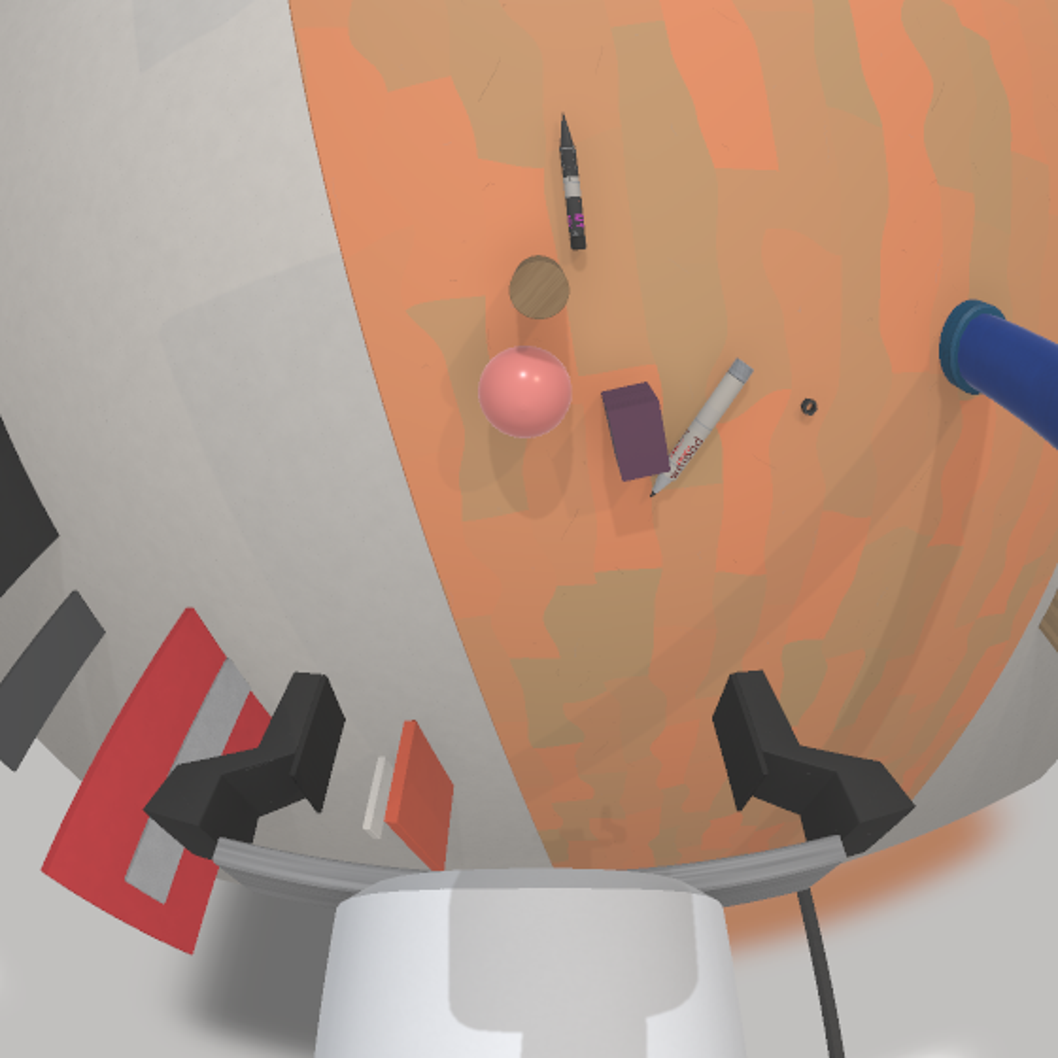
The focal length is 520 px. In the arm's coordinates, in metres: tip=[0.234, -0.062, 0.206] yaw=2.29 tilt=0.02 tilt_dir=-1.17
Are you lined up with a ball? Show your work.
Ball: at (524, 392)
Going straight down, the gripper lands at: (534, 379)
Error right in the image ~ -0.007 m
Error up in the image ~ -0.007 m
Image right, in the arm's axes = (cos(yaw), sin(yaw)) = (cos(2.29), sin(2.29)) = (-0.659, 0.752)
Image up, in the arm's axes = (-sin(yaw), cos(yaw)) = (-0.752, -0.659)
Move = error right * image right + error up * image up = -0.007 * (-0.659, 0.752) + (-0.007) * (-0.752, -0.659) = (0.010, -0.001) m
Target = tip + move = (0.234, -0.062) + (0.010, -0.001) = (0.244, -0.063) m
Length of the move = sqrt(0.010**2 + (-0.001)**2) = 0.010 m
Lined up (within 0.02 m)? 0.010 < 0.02, so yes
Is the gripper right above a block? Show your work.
Block: at (637, 431)
Going straight down, the gripper lands at: (534, 379)
Error right in the image ~ 0.074 m
Error up in the image ~ -0.043 m
Image right, in the arm's axes = (cos(yaw), sin(yaw)) = (cos(2.29), sin(2.29)) = (-0.659, 0.752)
Image up, in the arm's axes = (-sin(yaw), cos(yaw)) = (-0.752, -0.659)
Move = error right * image right + error up * image up = 0.074 * (-0.659, 0.752) + (-0.043) * (-0.752, -0.659) = (-0.016, 0.084) m
Target = tip + move = (0.234, -0.062) + (-0.016, 0.084) = (0.218, 0.022) m
Length of the move = sqrt((-0.016)**2 + 0.084**2) = 0.086 m
Lined up (within 0.02 m)? 0.086 >= 0.02, so no
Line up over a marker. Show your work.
Marker: at (571, 187)
Going straight down, the gripper lands at: (534, 379)
Error right in the image ~ 0.025 m
Error up in the image ~ 0.127 m
Image right, in the arm's axes = (cos(yaw), sin(yaw)) = (cos(2.29), sin(2.29)) = (-0.659, 0.752)
Image up, in the arm's axes = (-sin(yaw), cos(yaw)) = (-0.752, -0.659)
Move = error right * image right + error up * image up = 0.025 * (-0.659, 0.752) + 0.127 * (-0.752, -0.659) = (-0.112, -0.065) m
Target = tip + move = (0.234, -0.062) + (-0.112, -0.065) = (0.122, -0.127) m
Length of the move = sqrt((-0.112)**2 + (-0.065)**2) = 0.129 m
Lined up before moving (within 0.02 m)? 0.129 >= 0.02, so no
